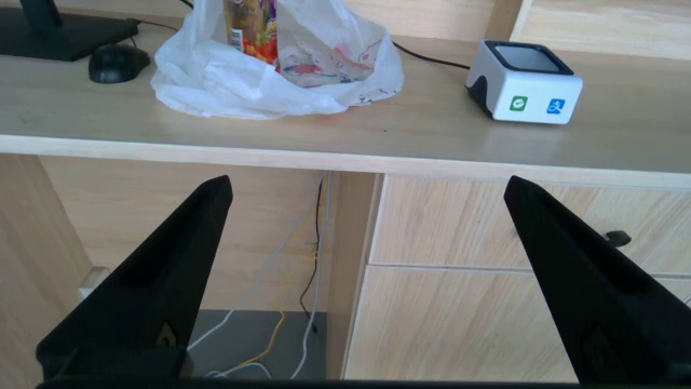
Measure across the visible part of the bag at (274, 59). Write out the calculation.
Actual size: about 27.0 cm
Edge pixels: (156, 59), (400, 59)
Size in the image = 400 - 156 = 244 px
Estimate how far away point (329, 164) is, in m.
0.329
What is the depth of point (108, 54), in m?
0.409
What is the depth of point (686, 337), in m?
0.067
